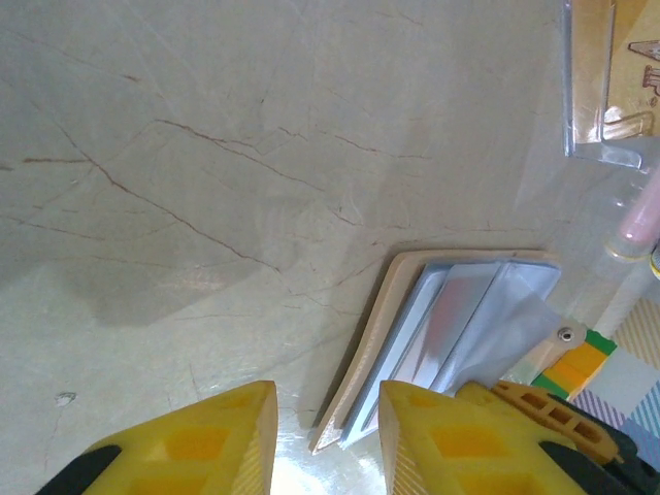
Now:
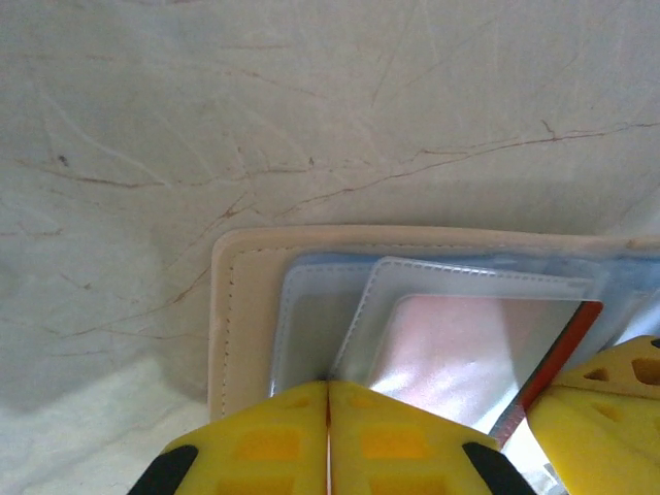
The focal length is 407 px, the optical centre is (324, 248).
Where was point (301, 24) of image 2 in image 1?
[429, 169]
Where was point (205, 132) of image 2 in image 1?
[385, 206]
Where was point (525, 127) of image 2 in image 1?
[480, 222]
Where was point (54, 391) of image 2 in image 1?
[269, 327]
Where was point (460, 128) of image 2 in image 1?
[460, 219]
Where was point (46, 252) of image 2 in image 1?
[312, 249]
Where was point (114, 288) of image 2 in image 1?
[322, 272]
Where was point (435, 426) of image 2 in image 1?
on the gripper
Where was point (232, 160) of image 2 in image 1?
[387, 219]
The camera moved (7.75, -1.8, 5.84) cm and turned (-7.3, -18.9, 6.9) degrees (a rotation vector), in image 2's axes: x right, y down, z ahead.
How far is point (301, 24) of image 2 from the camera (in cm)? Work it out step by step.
Same point in image 1: (429, 169)
Lens distortion: small
With the camera's turn undone = (429, 169) rotated by (7.3, 18.9, -6.9) degrees = (583, 72)
Disparity in x = 583 - 301 = 282 px
Pixels from centre = 583 - 324 = 259 px
Depth = (focal length · move right - pixels from centre · move ahead) / disparity = (407 · 7.75 - 259 · 5.84) / 282 = (3154.25 - 1512.56) / 282 = 1641.69 / 282 = 5.8 cm
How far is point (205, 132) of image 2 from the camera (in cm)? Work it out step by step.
Same point in image 1: (385, 206)
Lens distortion: small
With the camera's turn undone = (385, 206) rotated by (7.3, 18.9, -6.9) degrees = (528, 127)
Disparity in x = 528 - 205 = 323 px
Pixels from centre = 528 - 324 = 204 px
Depth = (focal length · move right - pixels from centre · move ahead) / disparity = (407 · 7.75 - 204 · 5.84) / 323 = (3154.25 - 1191.36) / 323 = 1962.89 / 323 = 6.1 cm
